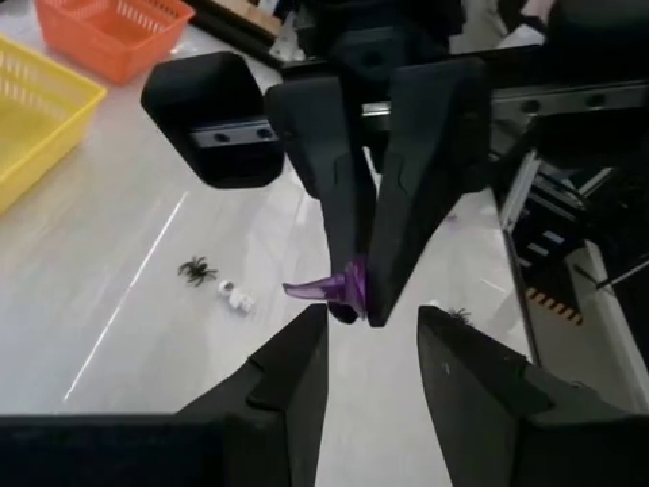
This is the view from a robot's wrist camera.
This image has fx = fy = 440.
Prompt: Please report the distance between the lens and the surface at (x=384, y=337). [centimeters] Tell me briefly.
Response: The surface at (x=384, y=337) sits about 44.5 centimeters away.

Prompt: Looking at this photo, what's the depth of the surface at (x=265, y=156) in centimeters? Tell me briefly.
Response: Around 20.7 centimeters.

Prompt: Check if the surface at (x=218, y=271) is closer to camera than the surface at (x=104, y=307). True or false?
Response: false

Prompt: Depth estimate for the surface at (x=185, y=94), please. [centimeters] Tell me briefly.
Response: It's about 16.4 centimeters away.

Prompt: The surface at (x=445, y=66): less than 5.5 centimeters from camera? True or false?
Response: false

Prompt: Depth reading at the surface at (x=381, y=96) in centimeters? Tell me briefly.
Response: Roughly 16.3 centimeters from the viewpoint.

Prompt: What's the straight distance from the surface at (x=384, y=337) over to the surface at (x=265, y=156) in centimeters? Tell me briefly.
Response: Estimated: 28.9 centimeters.

